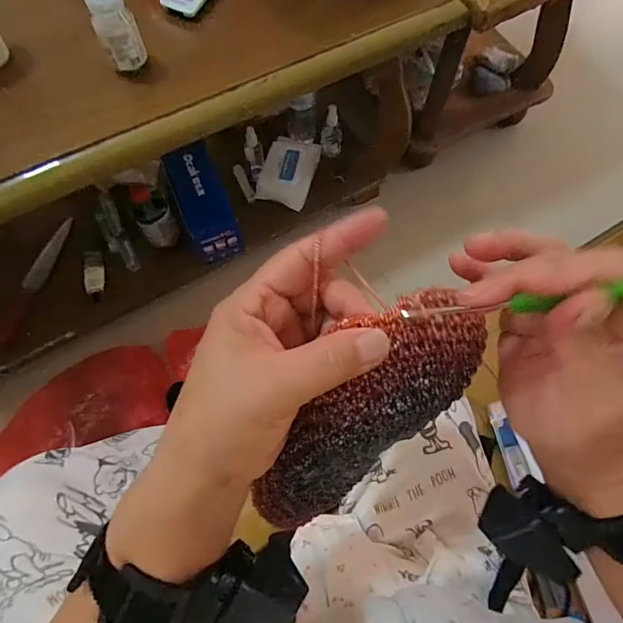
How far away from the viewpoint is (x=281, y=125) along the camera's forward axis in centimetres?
91.1

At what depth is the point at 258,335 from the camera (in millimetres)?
187

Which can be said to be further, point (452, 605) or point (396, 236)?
point (396, 236)

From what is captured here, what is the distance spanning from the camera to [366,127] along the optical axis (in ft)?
3.003

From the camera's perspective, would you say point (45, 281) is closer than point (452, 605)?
No

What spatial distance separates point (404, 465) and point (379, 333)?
29.1 cm

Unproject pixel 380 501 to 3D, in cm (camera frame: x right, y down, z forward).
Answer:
(7.1, 19.5, 43.6)

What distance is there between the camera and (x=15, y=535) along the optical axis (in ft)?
1.276

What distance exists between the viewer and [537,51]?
0.908 meters

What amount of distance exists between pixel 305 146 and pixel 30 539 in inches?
31.94

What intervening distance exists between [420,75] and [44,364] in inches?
37.77

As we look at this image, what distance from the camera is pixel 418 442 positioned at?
1.381 feet

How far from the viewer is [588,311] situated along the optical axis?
0.156m

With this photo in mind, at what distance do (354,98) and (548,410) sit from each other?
846mm

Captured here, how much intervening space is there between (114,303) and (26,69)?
0.426 m

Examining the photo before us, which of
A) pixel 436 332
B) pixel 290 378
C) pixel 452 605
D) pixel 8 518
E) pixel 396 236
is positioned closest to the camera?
pixel 290 378

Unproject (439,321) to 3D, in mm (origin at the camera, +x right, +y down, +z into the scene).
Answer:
(58, 4, 192)

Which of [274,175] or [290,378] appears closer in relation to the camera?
[290,378]

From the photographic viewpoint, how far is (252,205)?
2.973 feet

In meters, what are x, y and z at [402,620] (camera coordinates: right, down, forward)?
(0.057, 0.195, 0.269)

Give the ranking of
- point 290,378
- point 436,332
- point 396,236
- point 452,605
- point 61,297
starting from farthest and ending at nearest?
point 396,236 > point 61,297 > point 452,605 > point 436,332 > point 290,378

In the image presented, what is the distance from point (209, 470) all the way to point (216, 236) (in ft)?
2.187

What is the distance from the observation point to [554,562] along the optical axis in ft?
0.822
